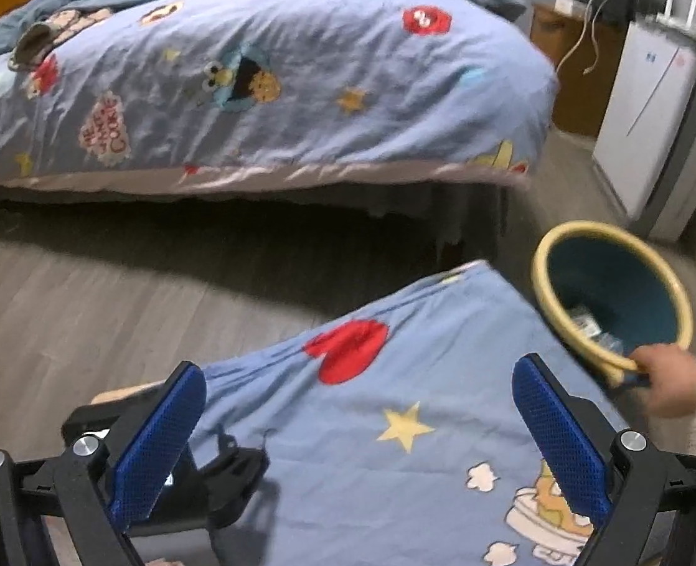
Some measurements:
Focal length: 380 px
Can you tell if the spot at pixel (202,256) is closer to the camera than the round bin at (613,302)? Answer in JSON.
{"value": false}
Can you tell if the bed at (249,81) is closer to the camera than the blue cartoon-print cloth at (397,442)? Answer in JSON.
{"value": false}
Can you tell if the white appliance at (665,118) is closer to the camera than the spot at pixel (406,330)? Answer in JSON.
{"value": false}
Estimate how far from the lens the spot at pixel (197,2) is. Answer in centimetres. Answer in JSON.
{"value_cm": 57.4}
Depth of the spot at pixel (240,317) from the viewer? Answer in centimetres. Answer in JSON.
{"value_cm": 72.0}
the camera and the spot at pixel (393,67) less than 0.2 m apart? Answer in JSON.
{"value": false}
